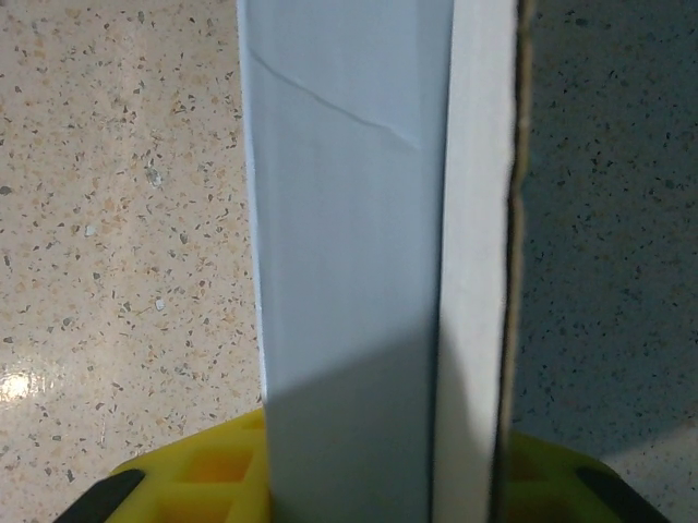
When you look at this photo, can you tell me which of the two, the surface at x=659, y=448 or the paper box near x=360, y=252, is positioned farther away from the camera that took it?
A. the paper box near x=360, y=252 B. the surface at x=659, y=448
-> B
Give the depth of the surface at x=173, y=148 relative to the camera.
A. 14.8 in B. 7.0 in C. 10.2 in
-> B
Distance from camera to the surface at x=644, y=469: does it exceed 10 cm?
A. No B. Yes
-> B
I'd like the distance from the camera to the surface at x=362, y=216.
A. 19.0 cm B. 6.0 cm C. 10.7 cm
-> B
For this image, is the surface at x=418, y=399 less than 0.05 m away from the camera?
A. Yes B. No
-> B
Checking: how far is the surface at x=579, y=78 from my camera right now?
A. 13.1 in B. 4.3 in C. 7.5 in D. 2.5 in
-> C
